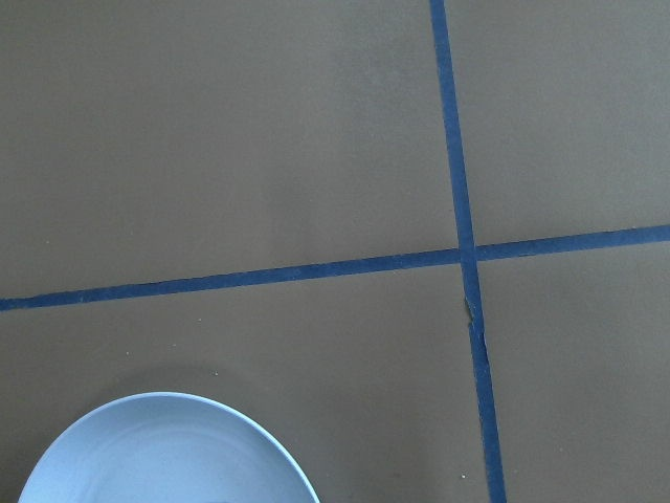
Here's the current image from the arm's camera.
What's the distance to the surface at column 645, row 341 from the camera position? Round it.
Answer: about 30 centimeters
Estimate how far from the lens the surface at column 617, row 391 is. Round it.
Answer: about 30 centimeters
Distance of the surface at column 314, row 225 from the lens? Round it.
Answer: about 35 centimeters
